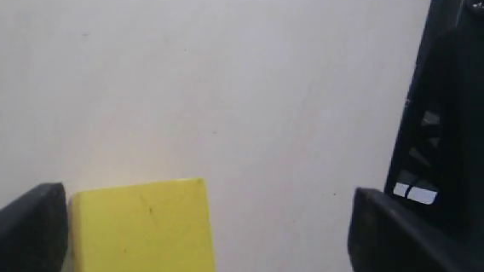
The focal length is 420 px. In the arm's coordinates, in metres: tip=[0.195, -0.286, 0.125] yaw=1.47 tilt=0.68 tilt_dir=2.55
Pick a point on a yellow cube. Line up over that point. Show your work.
Yellow cube: at (141, 236)
Going straight down, the gripper lands at: (152, 211)
Error right in the image: about -0.004 m
Error up in the image: about -0.010 m
Image right, in the arm's axes = (cos(yaw), sin(yaw)) = (cos(1.47), sin(1.47)) = (0.101, 0.995)
Image up, in the arm's axes = (-sin(yaw), cos(yaw)) = (-0.995, 0.101)
Move = error right * image right + error up * image up = -0.004 * (0.101, 0.995) + (-0.010) * (-0.995, 0.101) = (0.010, -0.005) m
New position = tip + move = (0.195, -0.286) + (0.010, -0.005) = (0.205, -0.291) m
Distance to move = sqrt(0.010^2 + (-0.005)^2) = 0.011 m
Already lined up (within 0.02 m)? 0.011 < 0.02, so yes
